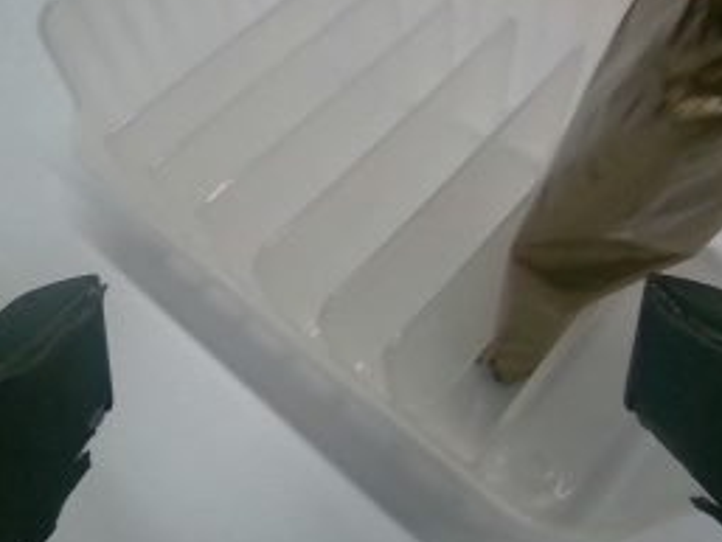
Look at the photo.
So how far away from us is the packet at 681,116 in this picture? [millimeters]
Maybe 89 millimeters.
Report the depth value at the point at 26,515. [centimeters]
I'd estimate 6.8 centimeters.
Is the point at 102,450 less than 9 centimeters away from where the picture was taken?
no
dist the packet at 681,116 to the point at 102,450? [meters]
Looks like 0.201 meters.
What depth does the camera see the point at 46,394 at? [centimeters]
That's 7.1 centimeters.
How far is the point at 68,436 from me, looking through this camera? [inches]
3.0 inches or so.
